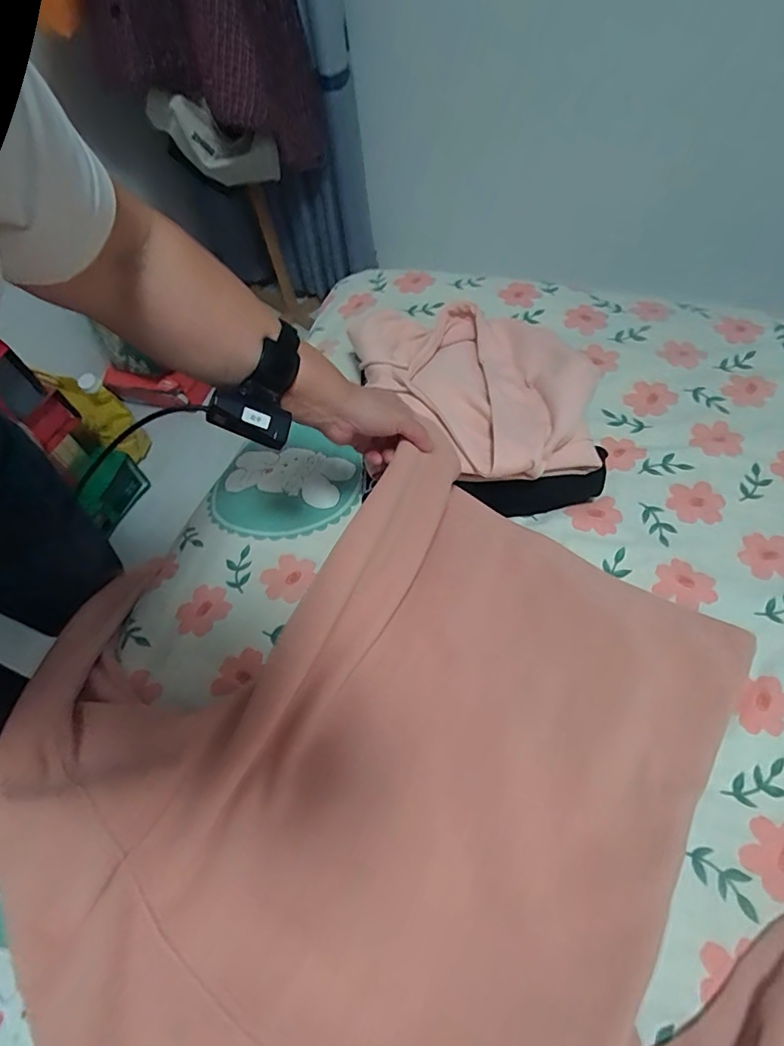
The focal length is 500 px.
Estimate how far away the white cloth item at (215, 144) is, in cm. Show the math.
Edge pixels: (145, 105), (279, 180)
Physical span ≈ 37.4 cm
Span in pixels = √((279 − 145)² + (180 − 105)²) = 154 px
Depth = focal length × physical span / span in pixels = 500 × 37.4 / 154 = 121.4 cm
